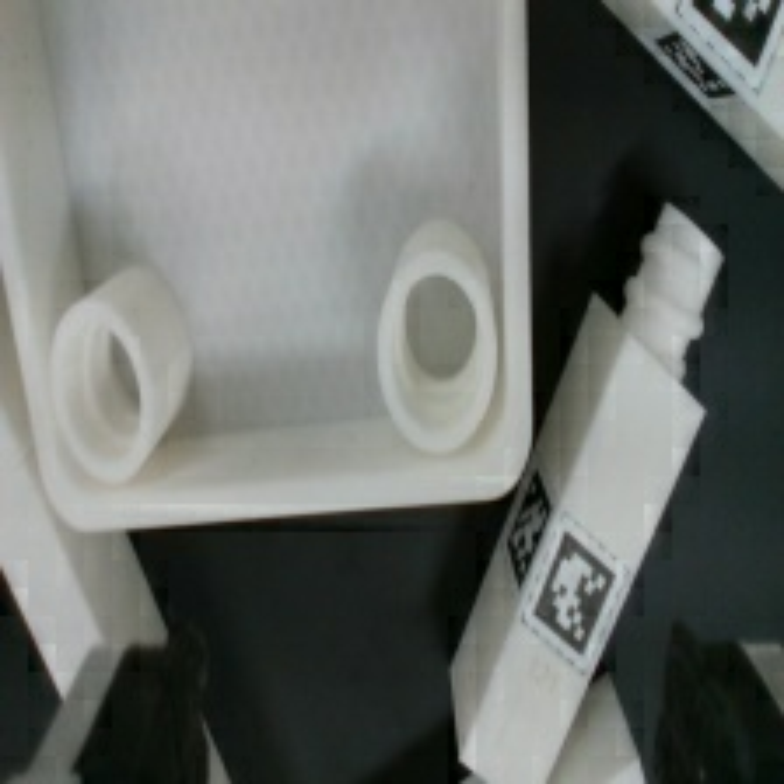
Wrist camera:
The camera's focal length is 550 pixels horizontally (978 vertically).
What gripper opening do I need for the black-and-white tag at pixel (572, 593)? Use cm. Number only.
2.9
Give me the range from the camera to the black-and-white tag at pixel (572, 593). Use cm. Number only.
18.5
